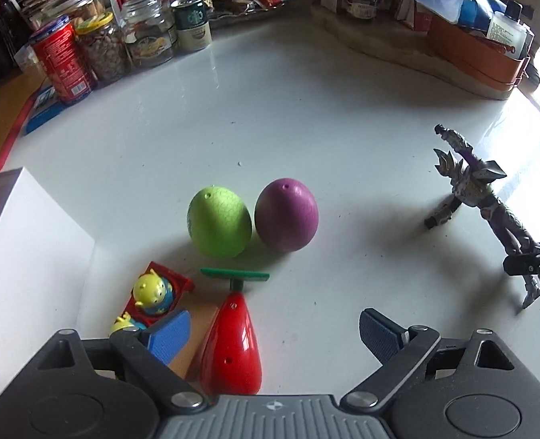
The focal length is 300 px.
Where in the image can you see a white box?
(15, 246)

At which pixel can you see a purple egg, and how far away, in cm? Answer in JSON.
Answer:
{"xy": [287, 214], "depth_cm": 19.3}

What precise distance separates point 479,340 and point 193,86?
1.354 feet

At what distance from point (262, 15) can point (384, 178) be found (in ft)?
1.34

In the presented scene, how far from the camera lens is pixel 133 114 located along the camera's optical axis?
1.164 feet

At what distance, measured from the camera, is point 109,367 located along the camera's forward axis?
8.2 cm

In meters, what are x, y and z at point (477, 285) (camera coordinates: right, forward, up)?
(0.181, 0.211, -0.054)

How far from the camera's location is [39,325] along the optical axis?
0.503 ft

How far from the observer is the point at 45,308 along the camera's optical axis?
166 mm

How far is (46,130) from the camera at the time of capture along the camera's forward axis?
0.37 m

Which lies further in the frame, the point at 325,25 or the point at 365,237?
the point at 325,25

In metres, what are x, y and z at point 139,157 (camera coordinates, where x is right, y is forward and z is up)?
(-0.146, 0.309, 0.072)

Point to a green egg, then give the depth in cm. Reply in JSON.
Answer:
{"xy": [219, 222], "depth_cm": 19.2}

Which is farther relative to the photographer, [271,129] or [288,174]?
[271,129]

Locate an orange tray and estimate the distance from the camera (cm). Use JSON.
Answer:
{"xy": [479, 58], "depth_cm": 29.5}

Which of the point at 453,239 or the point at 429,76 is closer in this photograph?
the point at 453,239

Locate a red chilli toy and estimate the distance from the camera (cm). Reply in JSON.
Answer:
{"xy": [231, 350], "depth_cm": 16.8}

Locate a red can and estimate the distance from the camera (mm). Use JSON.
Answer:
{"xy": [65, 62], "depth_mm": 331}

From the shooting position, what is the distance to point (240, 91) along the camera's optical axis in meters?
0.36

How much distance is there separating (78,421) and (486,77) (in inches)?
19.85

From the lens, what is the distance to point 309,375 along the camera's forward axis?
0.617ft

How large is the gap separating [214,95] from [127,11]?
22.6cm

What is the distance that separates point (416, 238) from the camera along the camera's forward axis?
0.782ft
